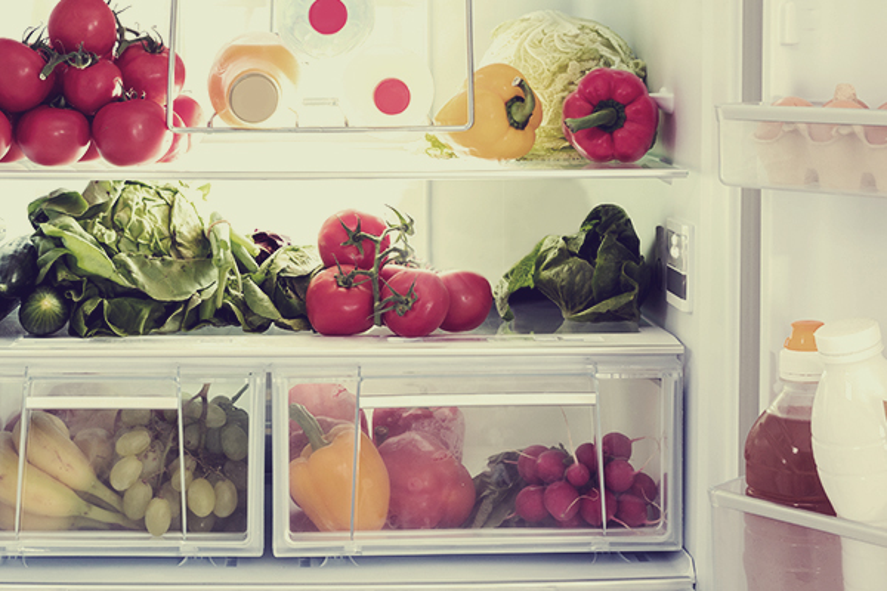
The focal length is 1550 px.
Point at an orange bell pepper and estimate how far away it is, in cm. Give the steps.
Pixel: (339, 477)
Endpoints: (296, 404), (368, 529)
Size in pixels = √((368 − 296)² + (529 − 404)²) = 144 px
Real size ≈ 13.7 cm
Depth = focal length × real size ÷ size in pixels = 1550 × 13.7 ÷ 144 = 147.5 cm
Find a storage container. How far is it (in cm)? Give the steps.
Pixel: (487, 442)
Endpoints: (274, 457), (676, 433)
Size in pixels = √((676 − 274)² + (457 − 433)²) = 403 px
Real size ≈ 38.1 cm
Depth = focal length × real size ÷ size in pixels = 1550 × 38.1 ÷ 403 = 146.5 cm
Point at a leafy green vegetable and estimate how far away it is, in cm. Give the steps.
Pixel: (558, 65)
Endpoints: (543, 158), (565, 15)
Size in pixels = √((565 − 543)² + (158 − 15)²) = 145 px
Real size ≈ 14.9 cm
Depth = focal length × real size ÷ size in pixels = 1550 × 14.9 ÷ 145 = 159.3 cm
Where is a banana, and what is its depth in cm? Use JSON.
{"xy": [34, 483], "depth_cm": 146.3}
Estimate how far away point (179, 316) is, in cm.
152.3
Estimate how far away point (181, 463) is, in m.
1.457
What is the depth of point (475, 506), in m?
1.483
